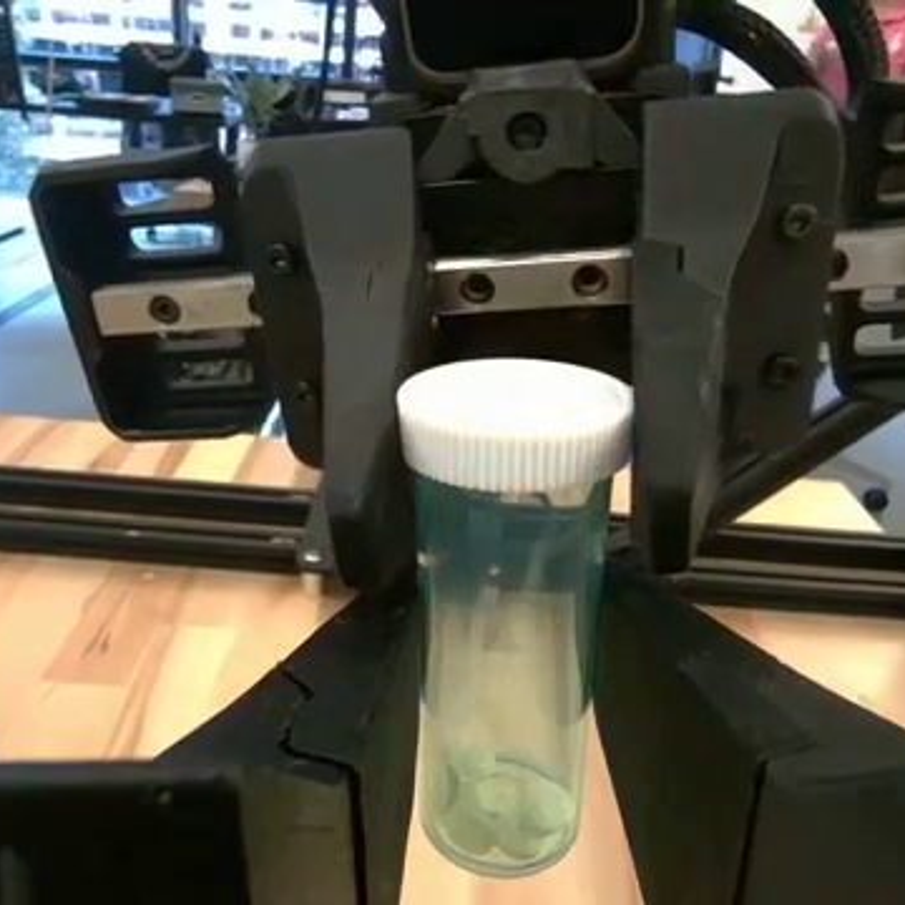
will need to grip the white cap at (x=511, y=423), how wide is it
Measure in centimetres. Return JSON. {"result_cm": 2.5}
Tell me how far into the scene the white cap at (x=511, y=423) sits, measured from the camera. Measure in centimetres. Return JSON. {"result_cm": 8.4}
